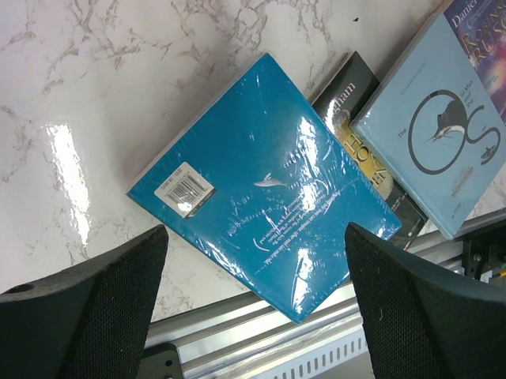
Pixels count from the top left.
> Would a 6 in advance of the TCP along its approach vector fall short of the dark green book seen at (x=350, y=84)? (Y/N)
Y
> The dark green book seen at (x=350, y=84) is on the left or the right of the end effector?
I'm going with right.
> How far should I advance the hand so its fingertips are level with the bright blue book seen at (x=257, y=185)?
3.4 in.
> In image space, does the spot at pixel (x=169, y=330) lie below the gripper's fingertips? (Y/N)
Y.
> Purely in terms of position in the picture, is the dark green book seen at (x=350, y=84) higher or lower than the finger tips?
The dark green book seen at (x=350, y=84) is higher in the picture.
